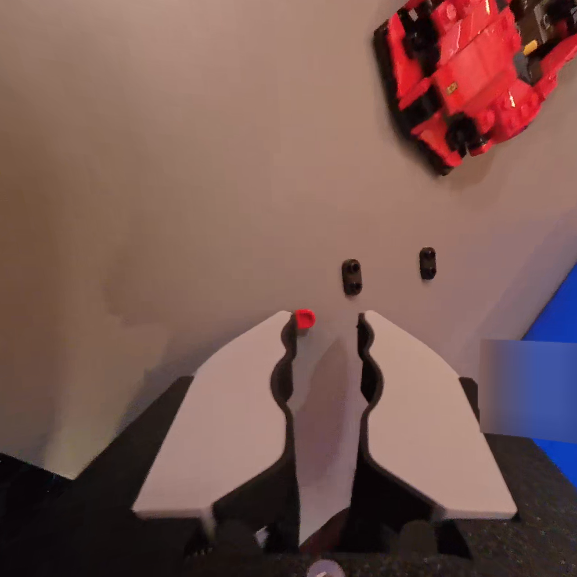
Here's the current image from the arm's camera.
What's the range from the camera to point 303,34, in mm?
143 millimeters
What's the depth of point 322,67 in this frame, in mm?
147 millimeters
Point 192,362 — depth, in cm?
13.5 centimeters
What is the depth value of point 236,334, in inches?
5.5 inches
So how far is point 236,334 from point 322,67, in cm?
10.6 centimeters
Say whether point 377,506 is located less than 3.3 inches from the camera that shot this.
yes
